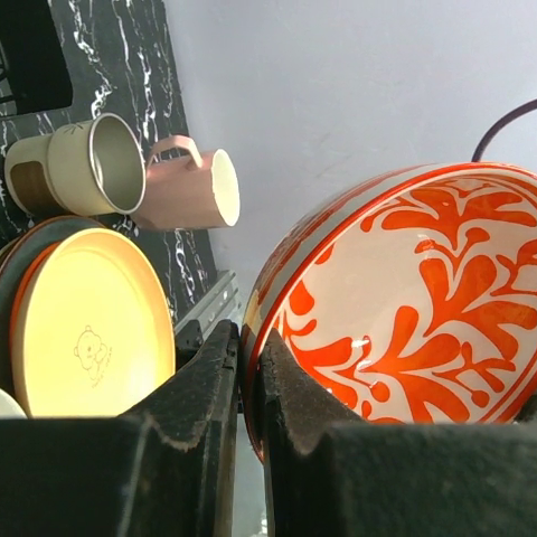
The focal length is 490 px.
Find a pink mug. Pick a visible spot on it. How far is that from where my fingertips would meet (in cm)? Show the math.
Where the fingertips would meet: pixel (248, 331), depth ≈ 14.9 cm
Pink mug: pixel (188, 188), depth ≈ 49.9 cm
Ahead = object depth − fingertip depth = 49.9 − 14.9 = 35.0 cm
Right of the fingertips ≈ -6.8 cm
Down from the fingertips ≈ -10.5 cm
Total distance = √(ahead² + right² + down²) = √(35.0² + (-6.8)² + (-10.5)²) = 37.2 cm
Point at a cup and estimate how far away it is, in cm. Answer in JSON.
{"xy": [76, 168], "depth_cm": 34.6}
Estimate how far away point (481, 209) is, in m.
0.148
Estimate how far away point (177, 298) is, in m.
0.645
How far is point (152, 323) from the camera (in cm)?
45.9
